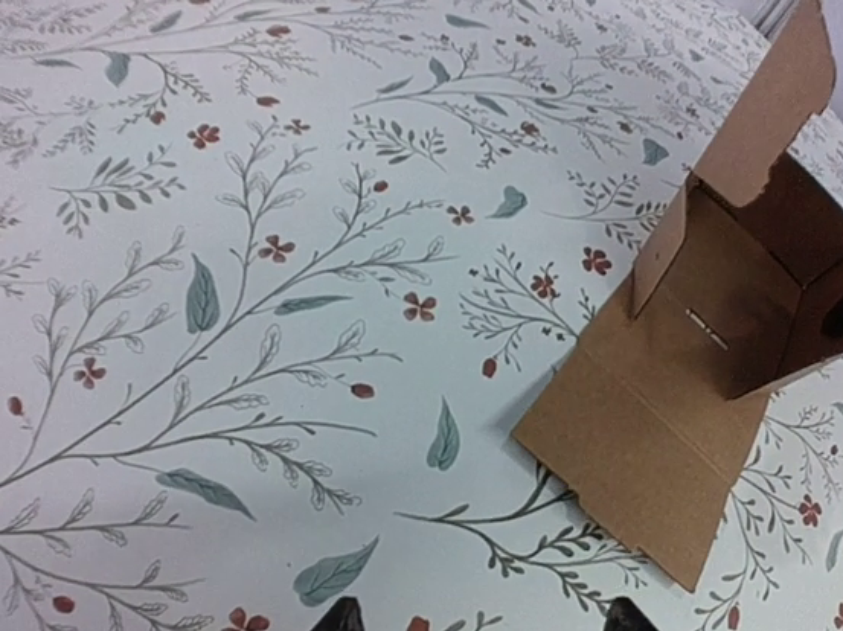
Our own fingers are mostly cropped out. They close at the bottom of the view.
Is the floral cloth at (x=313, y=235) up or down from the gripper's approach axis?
Up.

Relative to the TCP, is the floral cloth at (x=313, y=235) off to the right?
No.

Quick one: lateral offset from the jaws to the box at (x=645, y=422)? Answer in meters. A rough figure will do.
0.07m to the right.

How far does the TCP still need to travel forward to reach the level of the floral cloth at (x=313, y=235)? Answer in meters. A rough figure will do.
About 0.14m.

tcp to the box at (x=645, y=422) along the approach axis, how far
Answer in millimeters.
About 117mm.

